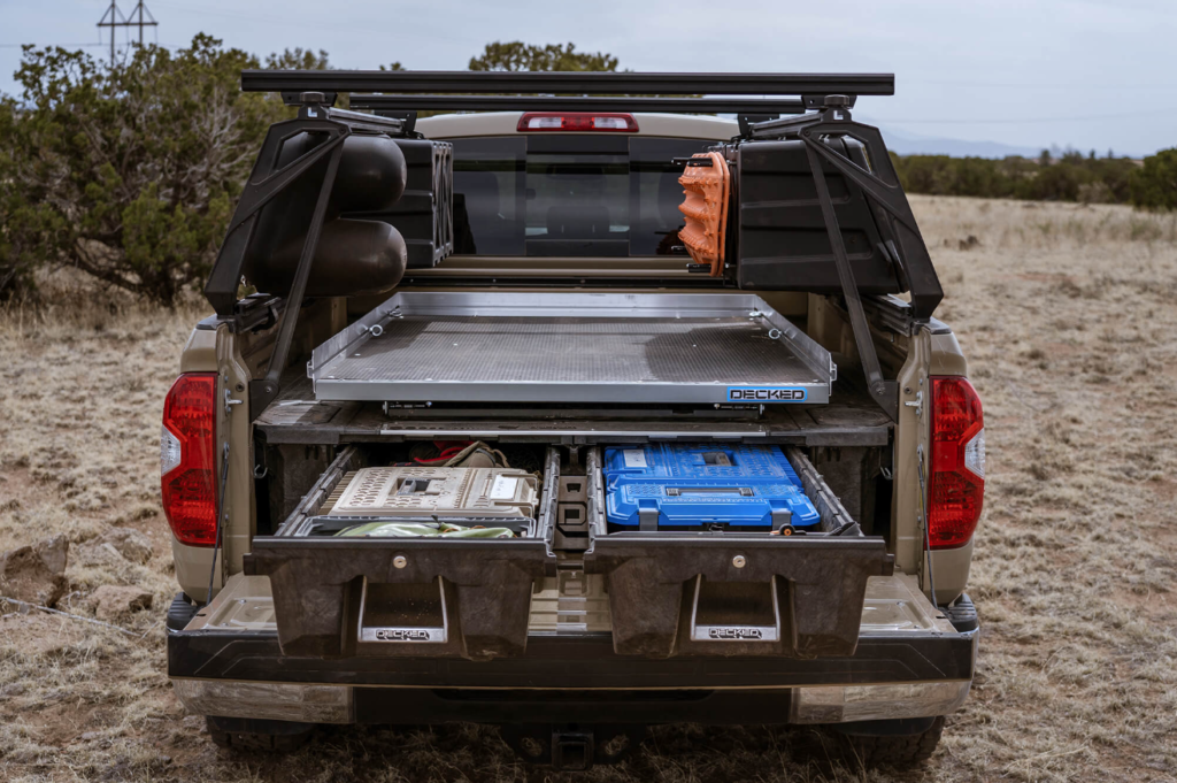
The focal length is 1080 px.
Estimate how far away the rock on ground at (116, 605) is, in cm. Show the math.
Edges: (88, 602), (151, 605)
Real size ≈ 28.4 cm
Apparent size = √((151 - 88)² + (605 - 602)²) = 63 px
Distance = focal length · real size / apparent size = 1080 · 28.4 / 63 = 486.9 cm
